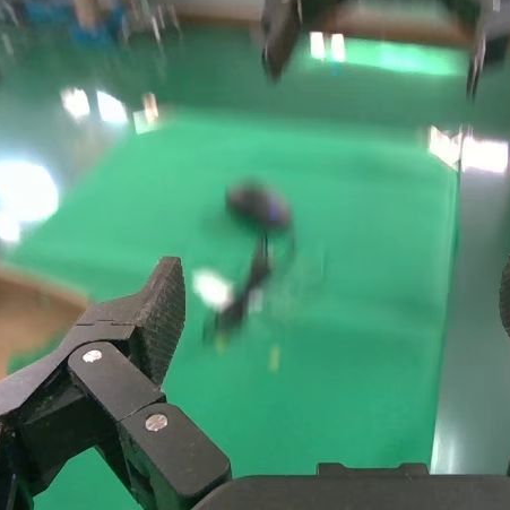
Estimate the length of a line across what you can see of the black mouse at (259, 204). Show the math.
Actual size ≈ 5.2 cm
Edges: (252, 223), (267, 189)
Size in pixels = √((267 - 252)² + (223 - 189)²) = 37 px
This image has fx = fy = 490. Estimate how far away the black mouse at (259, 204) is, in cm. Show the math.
Distance = focal length × actual size / size in pixels = 490 × 5.2 / 37 = 68.9 cm
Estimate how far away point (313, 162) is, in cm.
71.9
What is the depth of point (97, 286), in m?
0.573
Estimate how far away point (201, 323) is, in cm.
53.7
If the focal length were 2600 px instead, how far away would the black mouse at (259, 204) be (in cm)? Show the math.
Distance = focal length × actual size / size in pixels = 2600 × 5.2 / 37 = 365.4 cm
